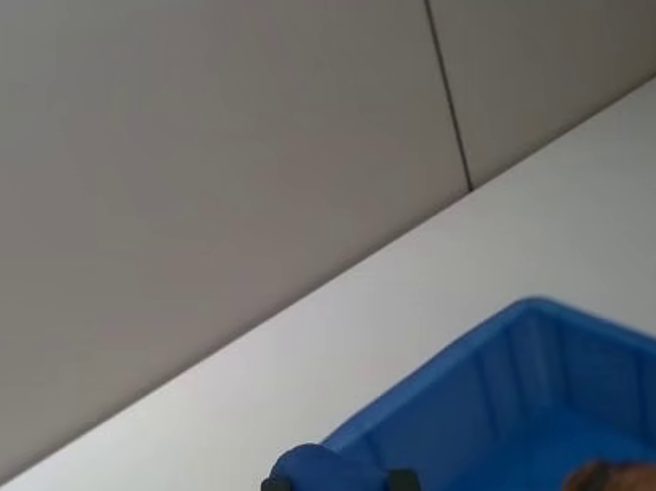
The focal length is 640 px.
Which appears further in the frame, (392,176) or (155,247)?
(392,176)

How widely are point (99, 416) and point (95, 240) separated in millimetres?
137

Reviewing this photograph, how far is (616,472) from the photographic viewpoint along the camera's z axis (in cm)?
27.2

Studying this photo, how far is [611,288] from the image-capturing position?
0.437 meters

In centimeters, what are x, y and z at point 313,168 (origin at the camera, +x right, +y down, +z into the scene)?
(-1.3, -6.5, 54.1)

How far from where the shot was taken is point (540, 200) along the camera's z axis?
57.8 centimetres

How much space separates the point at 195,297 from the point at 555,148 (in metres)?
0.397

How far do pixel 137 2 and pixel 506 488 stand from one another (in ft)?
1.261

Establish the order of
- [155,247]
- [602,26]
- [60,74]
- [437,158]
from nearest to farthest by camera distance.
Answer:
[60,74]
[155,247]
[437,158]
[602,26]

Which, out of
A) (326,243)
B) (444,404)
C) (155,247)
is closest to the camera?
(444,404)

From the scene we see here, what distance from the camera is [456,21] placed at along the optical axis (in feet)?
1.931

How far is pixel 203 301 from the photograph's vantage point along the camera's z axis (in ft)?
1.662

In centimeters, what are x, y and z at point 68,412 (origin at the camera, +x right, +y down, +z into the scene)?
(-19.4, 12.5, 46.0)

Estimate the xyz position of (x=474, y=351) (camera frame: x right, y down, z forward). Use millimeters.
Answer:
(72, 53, 314)

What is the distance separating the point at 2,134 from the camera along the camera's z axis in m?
0.405

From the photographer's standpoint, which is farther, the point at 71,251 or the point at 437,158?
the point at 437,158

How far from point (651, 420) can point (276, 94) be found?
350 mm

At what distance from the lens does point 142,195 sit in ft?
1.519

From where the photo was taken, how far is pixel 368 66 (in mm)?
550

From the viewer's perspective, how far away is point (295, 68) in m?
0.514

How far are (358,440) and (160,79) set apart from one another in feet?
0.991

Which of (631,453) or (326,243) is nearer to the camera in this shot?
(631,453)

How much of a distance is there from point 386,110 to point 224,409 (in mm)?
294
